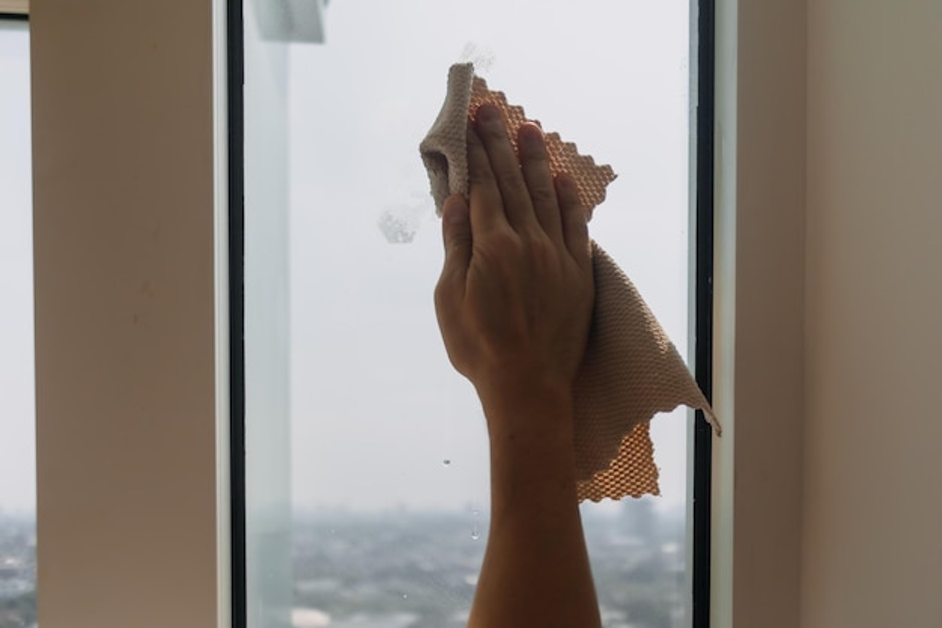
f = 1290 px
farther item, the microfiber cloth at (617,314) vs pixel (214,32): pixel (214,32)
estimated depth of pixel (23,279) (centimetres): 100.3
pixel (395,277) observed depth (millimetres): 1000
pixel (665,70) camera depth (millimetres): 1007
